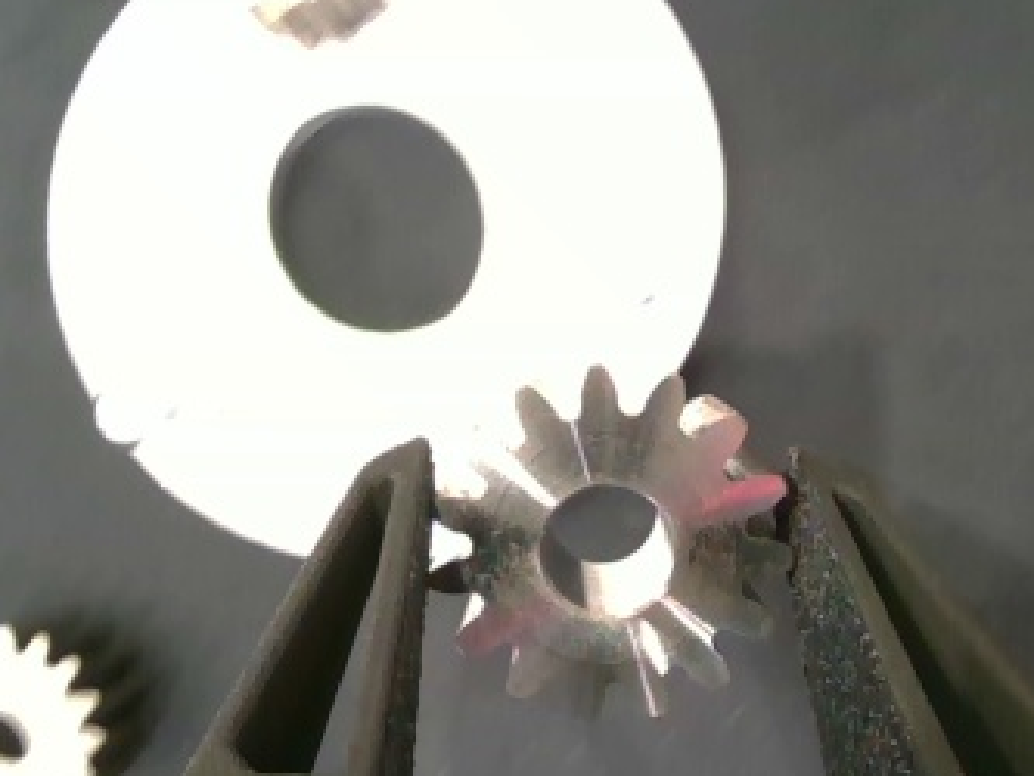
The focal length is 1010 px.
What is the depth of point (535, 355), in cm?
20.2
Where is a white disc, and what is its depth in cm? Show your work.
Position in the image: (526, 48)
Edge pixels: (51, 257), (719, 248)
Size in the image = √((719 - 51)² + (257 - 248)²) = 668 px
Real size ≈ 13.6 cm
Distance = focal length × real size / size in the image = 1010 × 13.6 / 668 = 20.6 cm
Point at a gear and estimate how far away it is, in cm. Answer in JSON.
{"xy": [1, 752], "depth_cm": 20.6}
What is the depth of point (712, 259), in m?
0.198
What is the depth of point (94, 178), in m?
0.204
